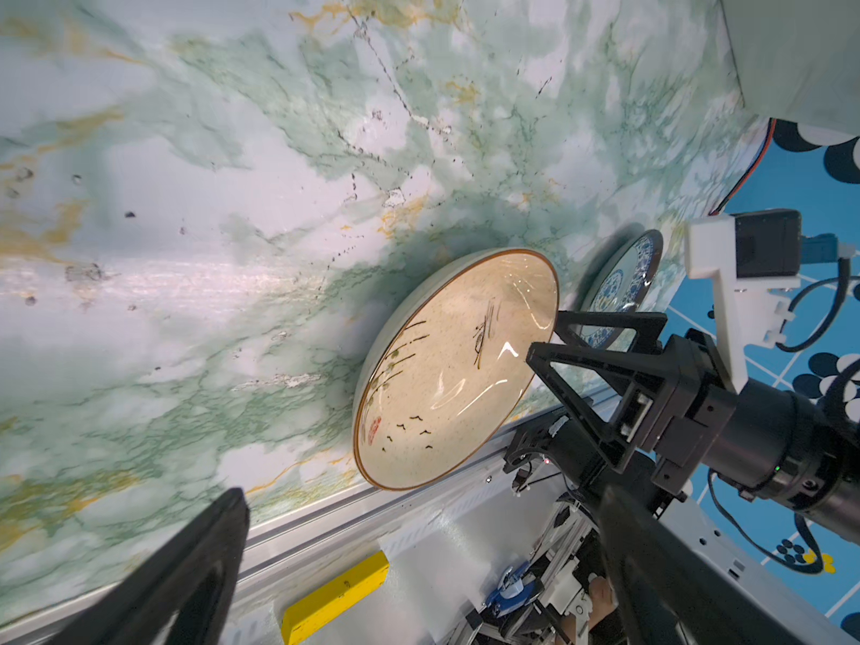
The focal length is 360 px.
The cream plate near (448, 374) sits 18.5 centimeters from the gripper's fingertips.
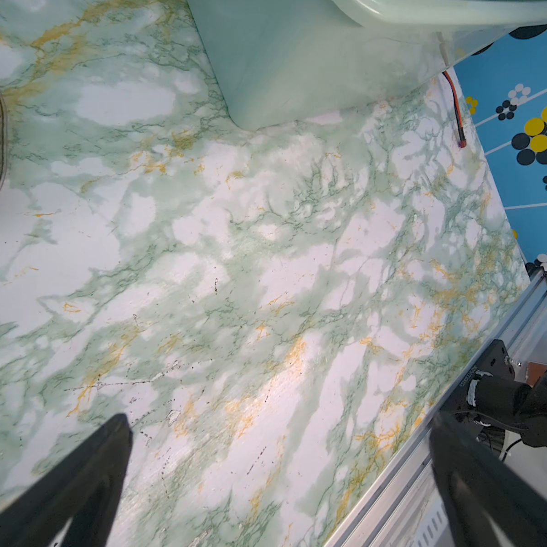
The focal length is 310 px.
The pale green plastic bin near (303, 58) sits 22.5 centimeters from the gripper's fingertips.
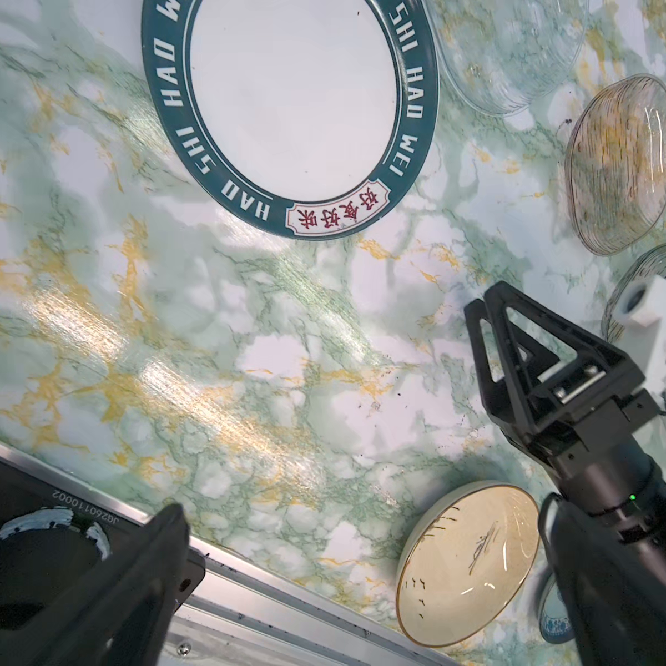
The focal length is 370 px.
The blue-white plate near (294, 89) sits 24.3 centimeters from the gripper's fingertips.
